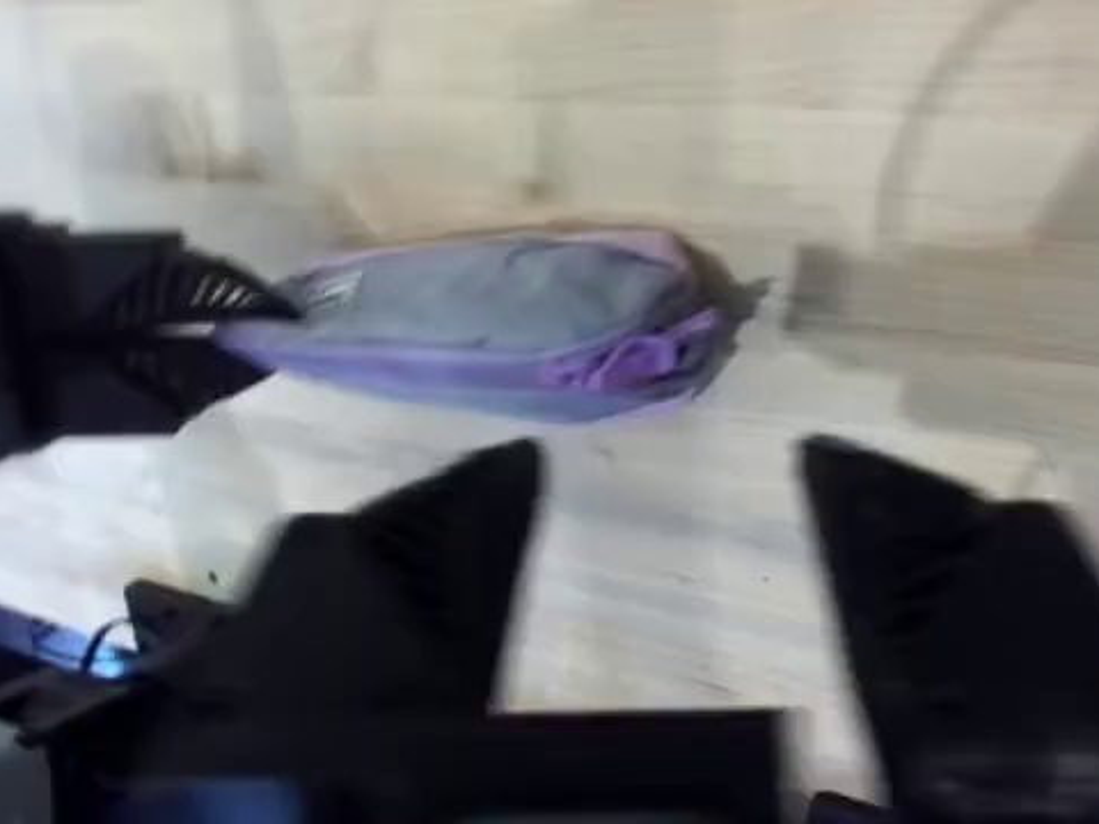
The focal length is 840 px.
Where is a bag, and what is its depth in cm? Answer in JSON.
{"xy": [546, 328], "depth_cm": 30.1}
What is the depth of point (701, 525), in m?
0.412
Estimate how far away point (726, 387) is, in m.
0.382
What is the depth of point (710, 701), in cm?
44.4
